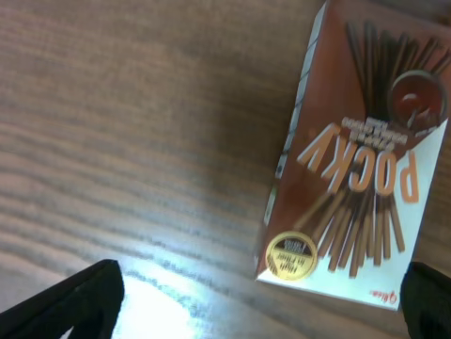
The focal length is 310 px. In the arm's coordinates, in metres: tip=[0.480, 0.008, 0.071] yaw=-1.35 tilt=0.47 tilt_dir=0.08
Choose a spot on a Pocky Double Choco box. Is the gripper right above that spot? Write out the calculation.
Pocky Double Choco box: at (383, 61)
Going straight down, the gripper lands at: (248, 230)
Gap right in the image ≈ 0.066 m
Gap up in the image ≈ 0.090 m
Image right, in the arm's axes = (cos(yaw), sin(yaw)) = (cos(-1.35), sin(-1.35)) = (0.219, -0.976)
Image up, in the arm's axes = (-sin(yaw), cos(yaw)) = (0.976, 0.219)
Move = gap right * image right + gap up * image up = 0.066 * (0.219, -0.976) + 0.090 * (0.976, 0.219) = (0.102, -0.045) m
New position = tip + move = (0.480, 0.008) + (0.102, -0.045) = (0.582, -0.037) m
Distance to move = sqrt(0.102^2 + (-0.045)^2) = 0.111 m
Lined up (within 0.02 m)? 0.111 >= 0.02, so no
